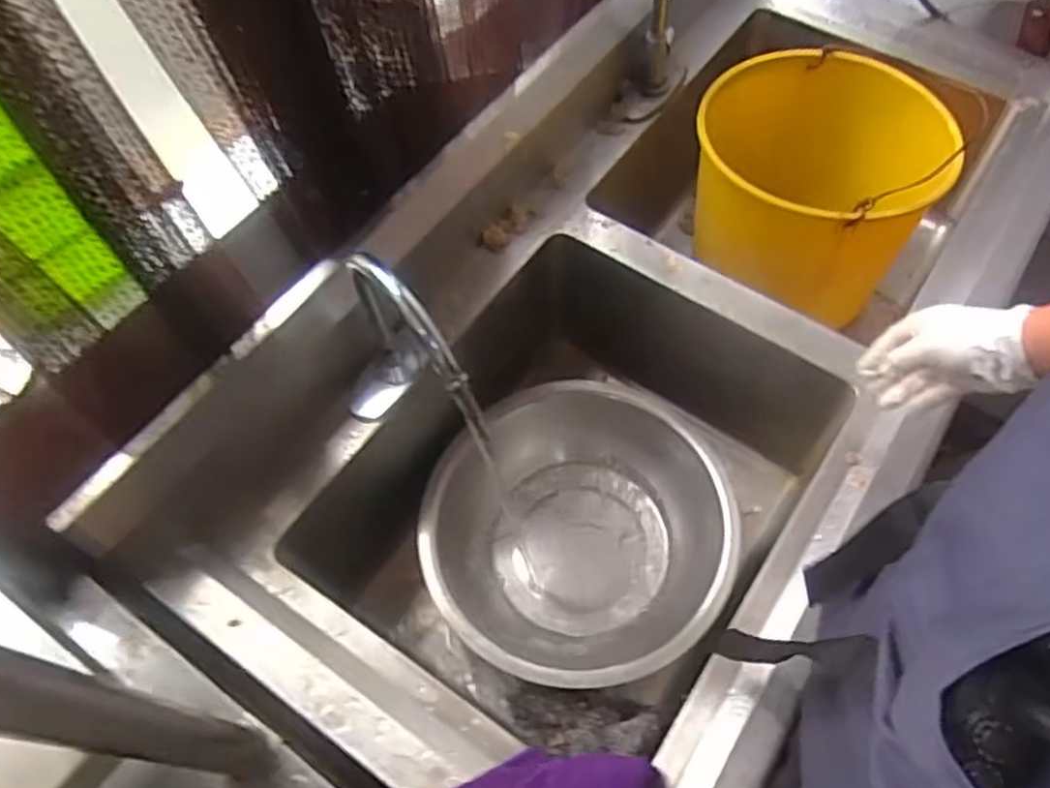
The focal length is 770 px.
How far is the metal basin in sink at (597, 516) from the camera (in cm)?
96.6
